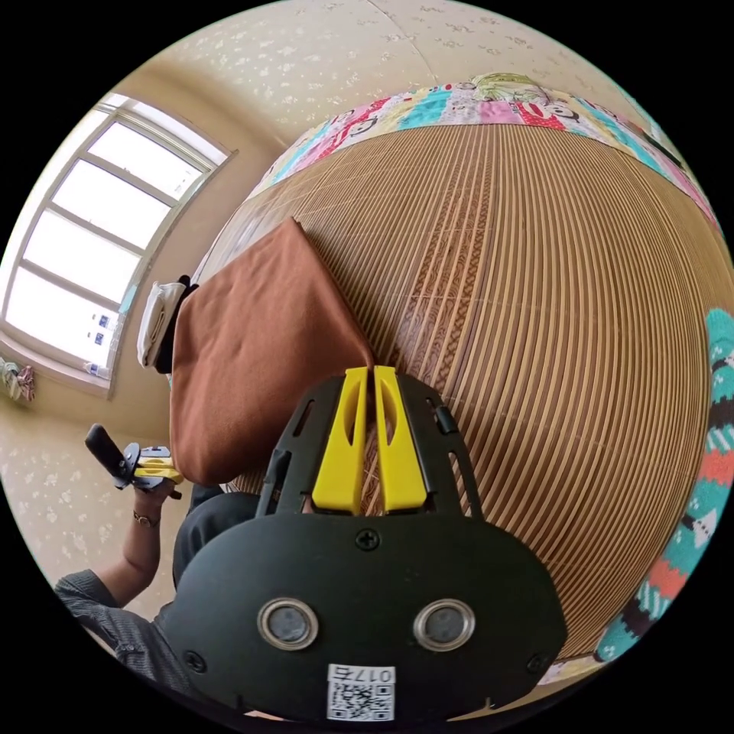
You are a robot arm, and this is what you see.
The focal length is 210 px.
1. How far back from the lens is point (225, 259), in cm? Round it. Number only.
59
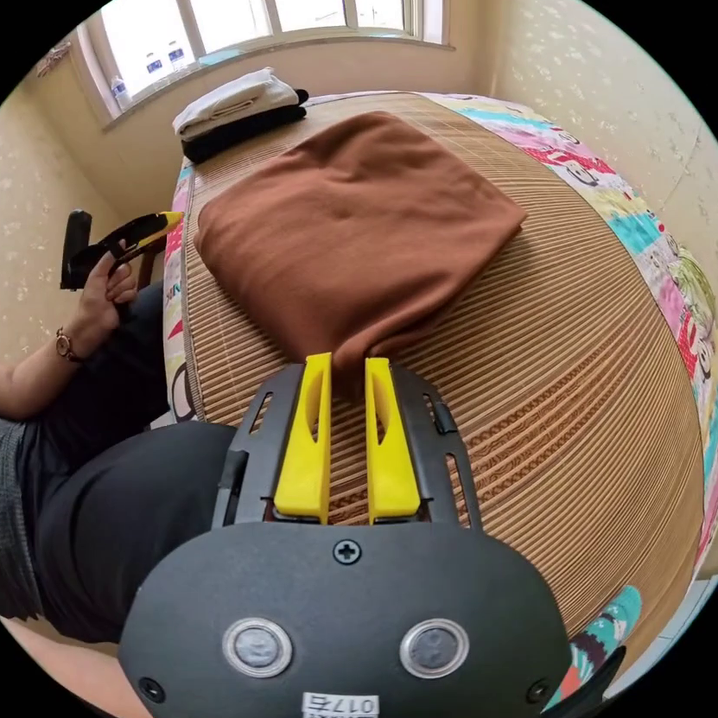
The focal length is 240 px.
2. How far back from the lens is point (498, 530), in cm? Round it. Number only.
17
